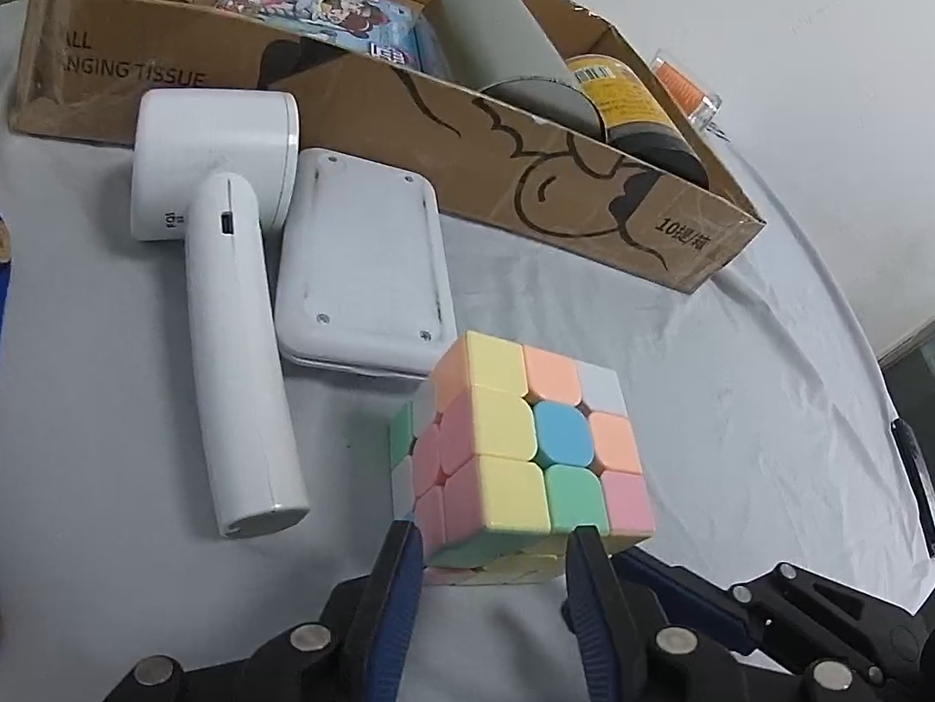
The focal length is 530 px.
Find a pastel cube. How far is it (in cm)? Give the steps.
Position in the image: (486, 420)
Edge pixels: (440, 435), (532, 417)
Span in pixels = sqrt((532 - 440)^2 + (435 - 417)^2) = 94 px
Physical span: about 2.5 cm
Distance from the camera = focal length * physical span / span in pixels = 530 * 2.5 / 94 = 14.1 cm
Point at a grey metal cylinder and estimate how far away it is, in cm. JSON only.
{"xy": [496, 50], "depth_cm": 23.1}
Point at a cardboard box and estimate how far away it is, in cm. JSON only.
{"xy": [500, 167], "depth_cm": 24.5}
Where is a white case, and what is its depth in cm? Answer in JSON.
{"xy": [361, 300], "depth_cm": 17.8}
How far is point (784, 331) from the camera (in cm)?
43.1
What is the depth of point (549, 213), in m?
0.281
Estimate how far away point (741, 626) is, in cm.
14.5
